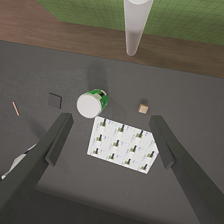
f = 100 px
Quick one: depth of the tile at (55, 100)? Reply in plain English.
I'd estimate 41.1 cm.
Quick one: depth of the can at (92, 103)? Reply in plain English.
I'd estimate 27.8 cm.
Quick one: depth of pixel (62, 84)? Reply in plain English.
I'd estimate 38.8 cm.
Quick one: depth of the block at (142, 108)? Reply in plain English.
I'd estimate 34.8 cm.
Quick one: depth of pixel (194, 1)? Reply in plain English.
I'd estimate 45.9 cm.
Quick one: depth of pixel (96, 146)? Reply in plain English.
I'd estimate 46.4 cm.
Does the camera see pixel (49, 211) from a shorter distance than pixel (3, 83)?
nope
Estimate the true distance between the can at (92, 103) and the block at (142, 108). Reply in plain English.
About 17.6 cm apart.
